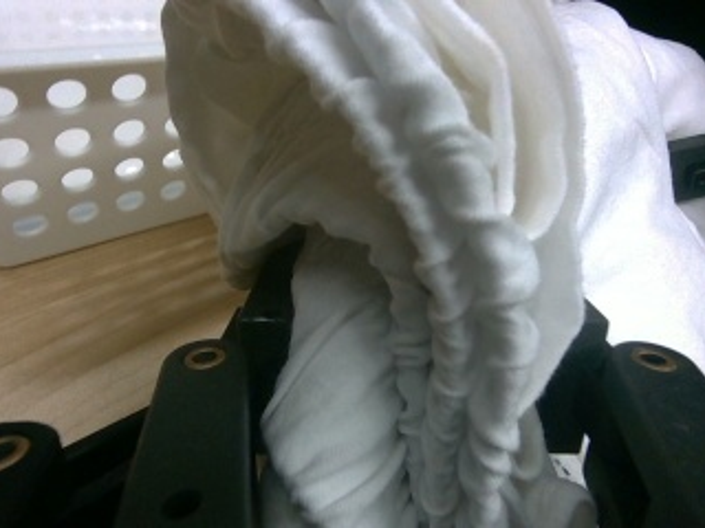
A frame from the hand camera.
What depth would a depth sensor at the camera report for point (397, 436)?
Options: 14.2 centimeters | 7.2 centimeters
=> 7.2 centimeters
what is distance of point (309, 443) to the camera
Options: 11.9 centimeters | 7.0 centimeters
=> 7.0 centimeters
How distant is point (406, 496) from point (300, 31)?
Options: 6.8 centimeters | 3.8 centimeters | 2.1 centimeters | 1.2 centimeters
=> 6.8 centimeters
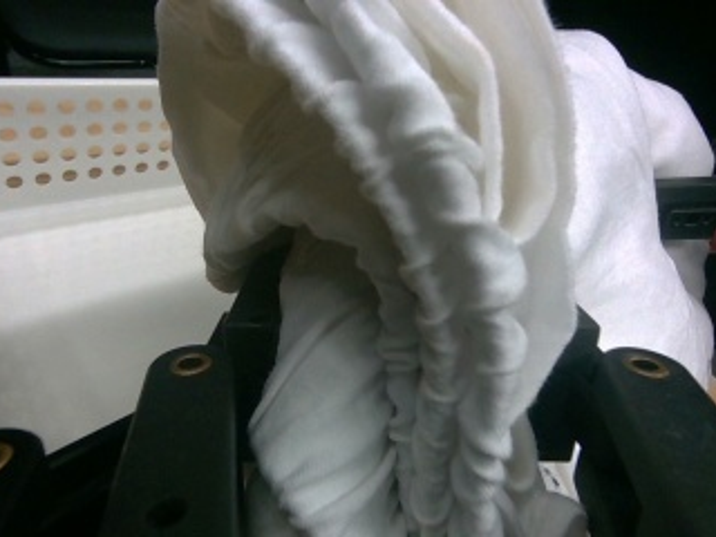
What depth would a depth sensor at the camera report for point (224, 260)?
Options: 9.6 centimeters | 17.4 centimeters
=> 9.6 centimeters
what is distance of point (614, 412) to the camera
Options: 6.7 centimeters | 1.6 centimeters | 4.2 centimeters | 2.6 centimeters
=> 6.7 centimeters
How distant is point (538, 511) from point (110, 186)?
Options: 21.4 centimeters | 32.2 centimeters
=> 32.2 centimeters
